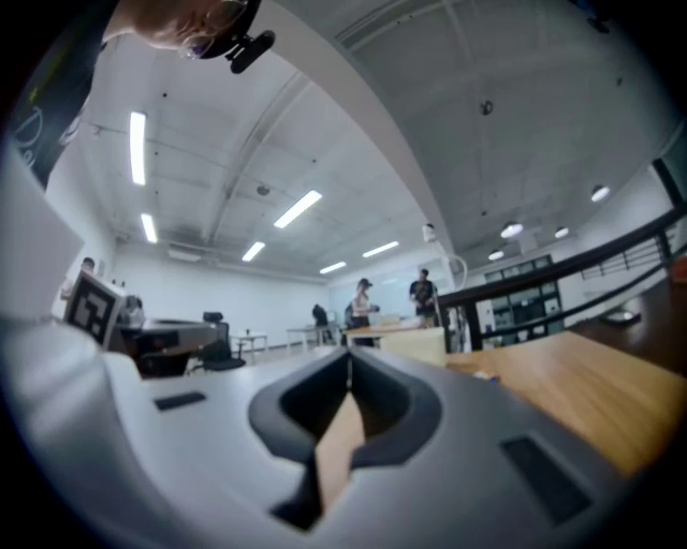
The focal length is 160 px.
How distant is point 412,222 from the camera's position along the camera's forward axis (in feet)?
16.386

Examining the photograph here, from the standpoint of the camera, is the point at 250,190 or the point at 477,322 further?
the point at 250,190

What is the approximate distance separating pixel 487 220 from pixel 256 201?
682.5 cm

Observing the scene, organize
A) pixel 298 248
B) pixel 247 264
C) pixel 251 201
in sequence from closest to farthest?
pixel 251 201 → pixel 247 264 → pixel 298 248

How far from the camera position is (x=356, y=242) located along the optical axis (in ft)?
19.797

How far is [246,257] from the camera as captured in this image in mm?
4020

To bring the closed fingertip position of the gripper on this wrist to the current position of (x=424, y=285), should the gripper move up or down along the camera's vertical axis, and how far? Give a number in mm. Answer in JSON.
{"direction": "down", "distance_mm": 253}

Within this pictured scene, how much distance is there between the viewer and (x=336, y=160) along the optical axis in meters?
2.626

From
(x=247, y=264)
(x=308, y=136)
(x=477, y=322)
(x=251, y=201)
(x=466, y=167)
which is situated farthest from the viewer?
(x=247, y=264)

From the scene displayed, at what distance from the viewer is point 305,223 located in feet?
14.402

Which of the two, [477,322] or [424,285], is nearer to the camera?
[477,322]

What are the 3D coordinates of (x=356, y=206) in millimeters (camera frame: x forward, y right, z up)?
(4009, 200, 1622)

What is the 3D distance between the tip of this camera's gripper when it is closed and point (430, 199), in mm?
2124

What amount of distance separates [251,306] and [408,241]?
5935mm

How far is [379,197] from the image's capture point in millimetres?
3771

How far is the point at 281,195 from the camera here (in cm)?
324.7

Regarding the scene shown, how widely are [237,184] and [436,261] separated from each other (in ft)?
18.721

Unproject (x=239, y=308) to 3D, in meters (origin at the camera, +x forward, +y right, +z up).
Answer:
(4.526, -3.522, -1.277)

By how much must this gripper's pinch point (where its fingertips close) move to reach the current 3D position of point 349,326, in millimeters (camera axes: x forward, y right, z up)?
(2513, 11, -924)

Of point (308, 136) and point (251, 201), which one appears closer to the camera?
point (308, 136)

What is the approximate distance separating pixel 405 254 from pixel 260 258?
5.237 metres

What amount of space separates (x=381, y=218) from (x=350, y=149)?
8.221 ft

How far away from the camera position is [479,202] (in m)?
3.519

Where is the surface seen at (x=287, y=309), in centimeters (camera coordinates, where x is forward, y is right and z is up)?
(584.6, -238.4, -156.3)

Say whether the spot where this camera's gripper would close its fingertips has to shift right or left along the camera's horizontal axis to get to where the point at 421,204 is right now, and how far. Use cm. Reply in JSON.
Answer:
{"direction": "right", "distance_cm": 90.3}

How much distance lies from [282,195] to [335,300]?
4739 mm

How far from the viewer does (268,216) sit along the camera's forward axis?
381.3cm
